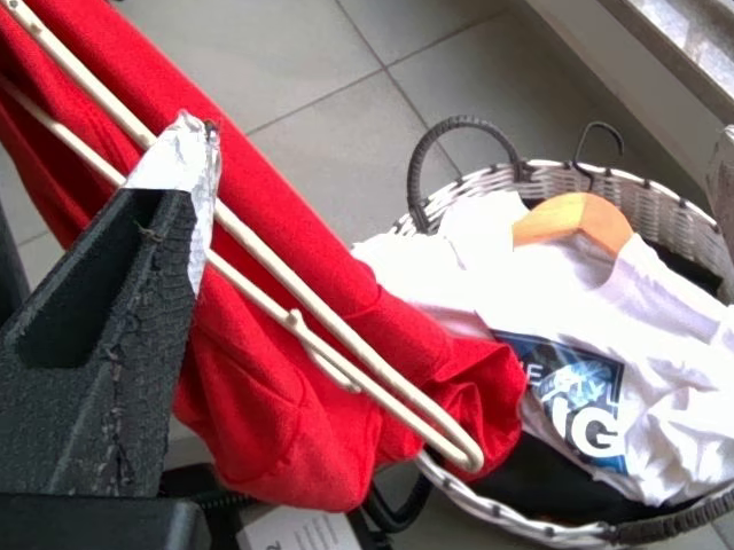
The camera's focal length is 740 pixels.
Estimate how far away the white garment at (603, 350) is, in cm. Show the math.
Physical size ≈ 19.4 cm
Endpoints: (544, 440), (662, 262)
Apparent size = √((662 − 544)² + (440 − 262)²) = 214 px
Distance = focal length × physical size / apparent size = 740 × 19.4 / 214 = 67.1 cm
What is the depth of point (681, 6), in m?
0.945
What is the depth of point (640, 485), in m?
0.585
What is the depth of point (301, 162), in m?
1.256
